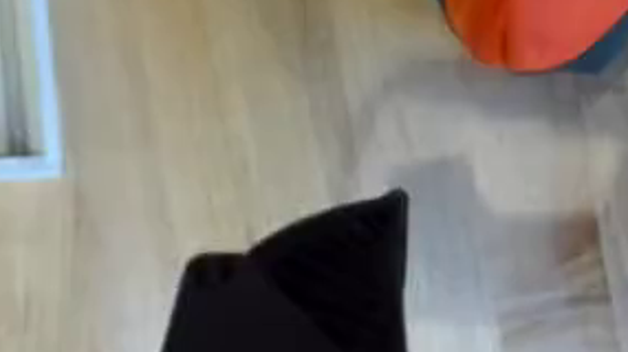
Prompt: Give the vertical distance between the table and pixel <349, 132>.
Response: roughly 0.0 cm

